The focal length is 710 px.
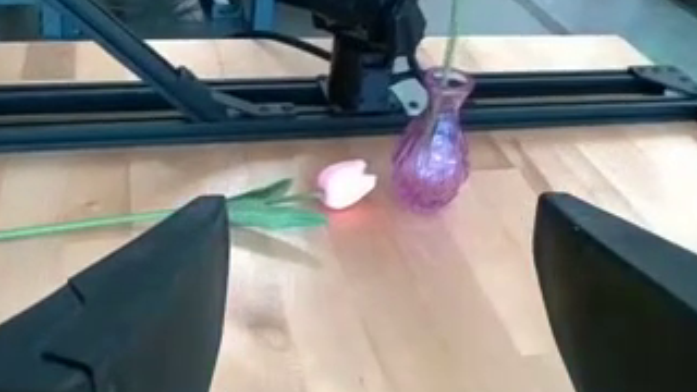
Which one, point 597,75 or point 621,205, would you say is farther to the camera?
point 597,75

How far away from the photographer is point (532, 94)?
732 mm

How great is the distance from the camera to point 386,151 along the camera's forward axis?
2.069 ft

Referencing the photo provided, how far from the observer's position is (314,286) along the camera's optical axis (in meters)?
0.494

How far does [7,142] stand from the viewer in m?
0.558

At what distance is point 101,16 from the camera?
1.681 ft

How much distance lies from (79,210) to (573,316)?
0.481m

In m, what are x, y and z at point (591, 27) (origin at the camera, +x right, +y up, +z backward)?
(1.049, 0.733, -3.061)

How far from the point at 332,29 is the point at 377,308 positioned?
249 millimetres

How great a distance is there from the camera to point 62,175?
54.8 cm

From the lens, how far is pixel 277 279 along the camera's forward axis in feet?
1.622

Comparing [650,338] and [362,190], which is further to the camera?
[362,190]

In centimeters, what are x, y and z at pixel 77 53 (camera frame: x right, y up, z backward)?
(-27.3, 14.3, -68.9)

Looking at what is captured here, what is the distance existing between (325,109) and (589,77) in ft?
1.000

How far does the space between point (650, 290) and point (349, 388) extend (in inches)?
14.57

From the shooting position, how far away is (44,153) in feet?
1.857

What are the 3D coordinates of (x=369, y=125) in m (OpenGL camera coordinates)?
(0.018, 0.065, -0.641)

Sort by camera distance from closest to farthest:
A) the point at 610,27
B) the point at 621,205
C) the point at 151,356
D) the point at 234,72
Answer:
the point at 151,356, the point at 621,205, the point at 234,72, the point at 610,27

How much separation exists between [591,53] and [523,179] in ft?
0.958

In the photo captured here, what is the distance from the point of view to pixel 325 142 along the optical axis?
24.76 inches

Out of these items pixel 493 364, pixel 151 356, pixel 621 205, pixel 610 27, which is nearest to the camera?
pixel 151 356

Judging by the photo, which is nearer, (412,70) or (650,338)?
(650,338)

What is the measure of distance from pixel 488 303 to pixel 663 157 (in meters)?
0.293
